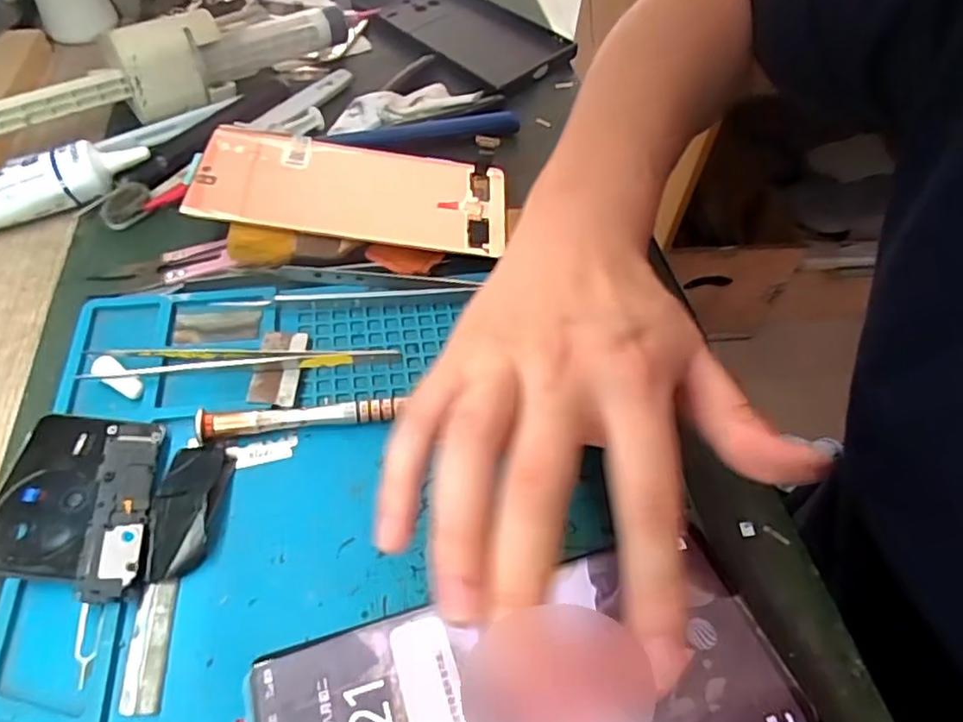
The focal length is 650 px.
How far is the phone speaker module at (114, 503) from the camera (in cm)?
23.7
